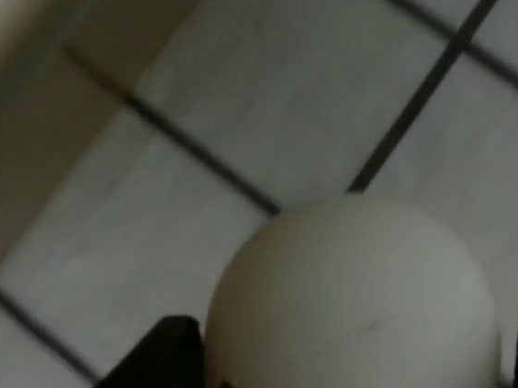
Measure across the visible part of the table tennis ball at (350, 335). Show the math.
Physical size: about 3.8 cm
Edges: (206, 335), (499, 335)
Size in the image = 499 - 206 = 293 px
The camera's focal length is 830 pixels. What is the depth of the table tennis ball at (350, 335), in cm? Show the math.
Depth = focal length * physical size / size in the image = 830 * 3.8 / 293 = 10.8 cm
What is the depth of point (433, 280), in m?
0.104
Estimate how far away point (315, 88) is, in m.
0.141
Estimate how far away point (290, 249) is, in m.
0.106
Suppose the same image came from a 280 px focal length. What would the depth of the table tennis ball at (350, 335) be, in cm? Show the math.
Depth = focal length * physical size / size in the image = 280 * 3.8 / 293 = 3.6 cm
